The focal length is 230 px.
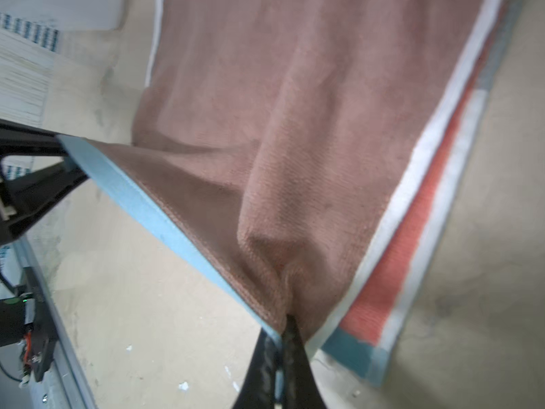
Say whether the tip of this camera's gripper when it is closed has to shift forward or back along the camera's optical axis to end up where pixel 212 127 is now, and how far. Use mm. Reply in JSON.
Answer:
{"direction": "forward", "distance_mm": 47}

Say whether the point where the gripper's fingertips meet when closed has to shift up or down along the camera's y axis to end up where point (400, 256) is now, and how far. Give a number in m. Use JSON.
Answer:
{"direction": "up", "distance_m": 0.030}

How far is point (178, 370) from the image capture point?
0.170 m

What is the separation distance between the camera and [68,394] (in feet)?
0.917

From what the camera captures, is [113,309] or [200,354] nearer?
[200,354]

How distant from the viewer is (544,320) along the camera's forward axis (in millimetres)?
69

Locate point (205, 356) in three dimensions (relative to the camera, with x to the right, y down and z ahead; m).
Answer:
(-0.044, 0.093, 0.155)

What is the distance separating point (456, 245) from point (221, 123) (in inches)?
4.98

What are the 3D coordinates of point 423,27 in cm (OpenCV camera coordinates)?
(5.5, -6.1, 8.2)

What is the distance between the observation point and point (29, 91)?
1.702ft

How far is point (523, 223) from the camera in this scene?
0.239ft

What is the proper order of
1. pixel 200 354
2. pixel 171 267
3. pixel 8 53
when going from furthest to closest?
pixel 8 53 > pixel 171 267 > pixel 200 354

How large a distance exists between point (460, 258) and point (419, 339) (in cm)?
3.3

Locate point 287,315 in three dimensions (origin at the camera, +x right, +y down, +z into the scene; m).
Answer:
(0.006, 0.042, 0.093)

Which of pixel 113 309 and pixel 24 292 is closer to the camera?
pixel 113 309

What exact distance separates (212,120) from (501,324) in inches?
6.20

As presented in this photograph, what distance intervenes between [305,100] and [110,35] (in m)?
0.343

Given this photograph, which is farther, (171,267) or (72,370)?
(72,370)

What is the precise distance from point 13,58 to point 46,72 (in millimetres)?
50

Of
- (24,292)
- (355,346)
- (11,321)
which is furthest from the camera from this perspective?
(24,292)

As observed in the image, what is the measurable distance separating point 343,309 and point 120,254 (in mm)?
229

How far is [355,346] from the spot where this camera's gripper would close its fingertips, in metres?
0.036

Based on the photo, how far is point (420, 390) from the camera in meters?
0.086

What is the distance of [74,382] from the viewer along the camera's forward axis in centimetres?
27.3

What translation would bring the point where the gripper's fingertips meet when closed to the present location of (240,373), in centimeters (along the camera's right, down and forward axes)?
(-2.0, 4.3, 4.2)

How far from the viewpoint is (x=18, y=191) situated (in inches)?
6.34

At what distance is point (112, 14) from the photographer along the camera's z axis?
0.266 metres
